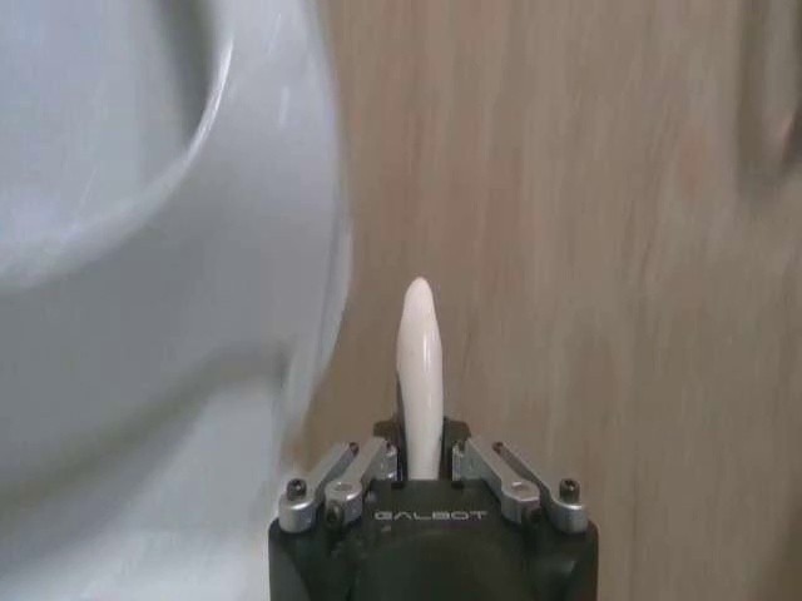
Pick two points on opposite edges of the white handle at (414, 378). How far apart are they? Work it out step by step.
Physical size ~ 1.9 cm
Edges: (399, 379), (441, 378)
Apparent size = sqrt((441 - 399)**2 + (379 - 378)**2) = 42 px
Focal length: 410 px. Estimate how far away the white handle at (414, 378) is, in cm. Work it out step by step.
Depth = focal length * physical size / apparent size = 410 * 1.9 / 42 = 18.5 cm
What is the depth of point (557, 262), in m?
0.407
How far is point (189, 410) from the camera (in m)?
0.227
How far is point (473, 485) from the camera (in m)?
0.137
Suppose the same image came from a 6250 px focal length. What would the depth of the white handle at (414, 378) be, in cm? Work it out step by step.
Depth = focal length * physical size / apparent size = 6250 * 1.9 / 42 = 282.7 cm
